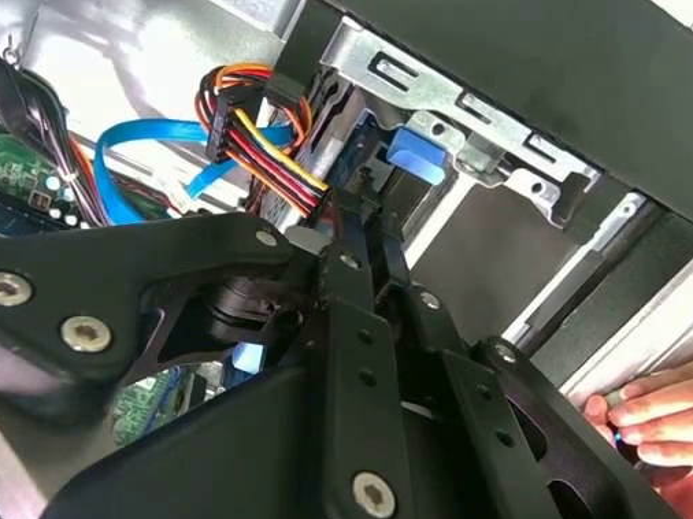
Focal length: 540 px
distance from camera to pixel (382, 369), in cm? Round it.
Along the camera's viewing axis, pixel (382, 369) is 9 centimetres out.
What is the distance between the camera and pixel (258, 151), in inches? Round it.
Relative to the camera, pixel (258, 151) sits at a depth of 6 inches.
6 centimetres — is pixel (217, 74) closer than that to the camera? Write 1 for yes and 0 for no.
0
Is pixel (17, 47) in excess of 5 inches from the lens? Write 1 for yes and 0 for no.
1
